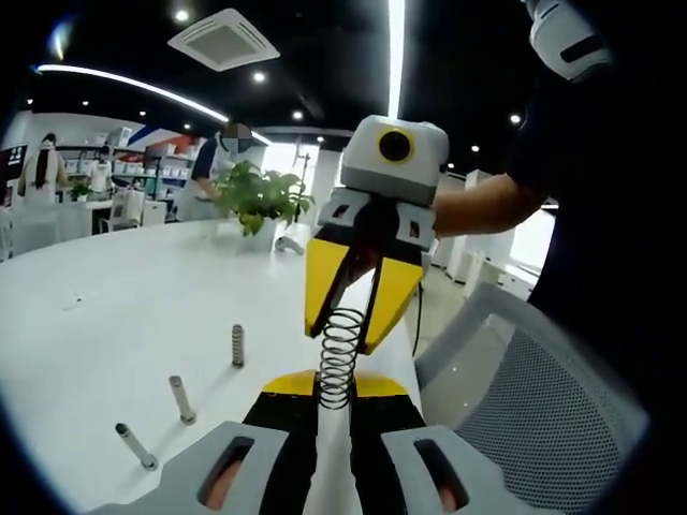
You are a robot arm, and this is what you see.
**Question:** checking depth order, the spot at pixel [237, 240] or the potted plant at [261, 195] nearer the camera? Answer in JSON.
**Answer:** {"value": "potted plant at [261, 195]"}

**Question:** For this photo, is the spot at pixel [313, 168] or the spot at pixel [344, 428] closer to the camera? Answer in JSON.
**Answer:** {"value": "spot at pixel [344, 428]"}

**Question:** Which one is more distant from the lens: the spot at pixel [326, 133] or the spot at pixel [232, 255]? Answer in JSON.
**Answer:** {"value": "spot at pixel [326, 133]"}

